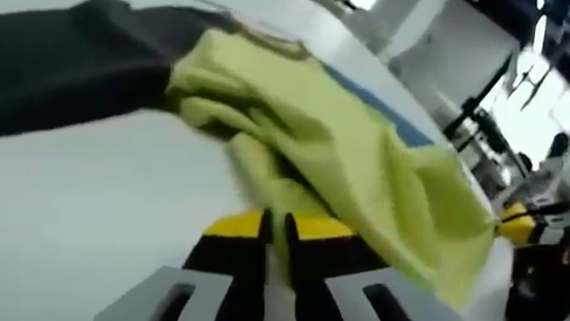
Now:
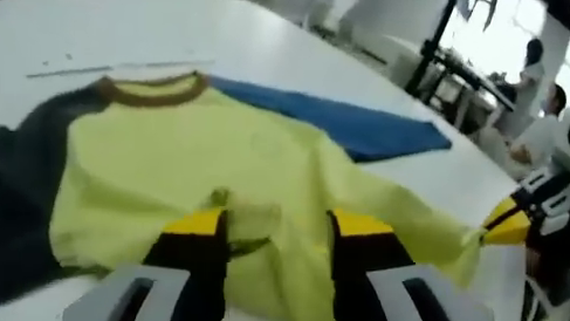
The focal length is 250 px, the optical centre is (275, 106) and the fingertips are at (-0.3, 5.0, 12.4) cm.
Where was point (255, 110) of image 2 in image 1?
[343, 88]
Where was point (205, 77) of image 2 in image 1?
[307, 50]
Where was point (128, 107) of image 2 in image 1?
[250, 41]
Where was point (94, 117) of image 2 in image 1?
[224, 35]
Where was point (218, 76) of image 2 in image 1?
[313, 53]
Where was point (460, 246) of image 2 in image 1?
[482, 225]
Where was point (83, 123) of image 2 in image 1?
[217, 35]
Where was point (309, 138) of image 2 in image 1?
[381, 123]
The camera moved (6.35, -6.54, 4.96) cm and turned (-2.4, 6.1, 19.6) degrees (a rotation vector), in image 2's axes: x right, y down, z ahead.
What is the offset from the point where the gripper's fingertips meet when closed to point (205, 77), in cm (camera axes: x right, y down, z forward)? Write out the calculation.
Same point in image 1: (307, 50)
Lens distortion: small
Without the rotation = (307, 50) rotated by (2.4, -6.1, -19.6) degrees = (258, 36)
Parallax in x = 258 − 205 = 53 px
Pixels from centre = 258 − 275 = -17 px
Depth = (focal length × move right − pixels from centre × move ahead) / parallax = (250 × 6.35 − (-17) × 4.96) / 53 = (1587.5 − (-84.32)) / 53 = 1671.82 / 53 = 31.5 cm
Right of the camera ≈ -9.1 cm
Down from the camera ≈ -3.7 cm
Offset = (right, down, depth) − fingertips = (-9.1, -3.7, 31.5) − (-0.3, 5.0, 12.4) = (-8.8, -8.7, 19.1) cm
Is that point where the fingertips would close? no
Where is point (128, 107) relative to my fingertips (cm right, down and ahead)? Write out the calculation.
Same point in image 1: (250, 41)
Lens distortion: too large to triangulate
Estimated depth ≈ 21.5 cm
Right of the camera ≈ -14.5 cm
Down from the camera ≈ 0.1 cm
Offset = (right, down, depth) − fingertips = (-14.5, 0.1, 21.5) − (-0.3, 5.0, 12.4) = (-14.2, -4.9, 9.1) cm
Is that point where the fingertips would close? no
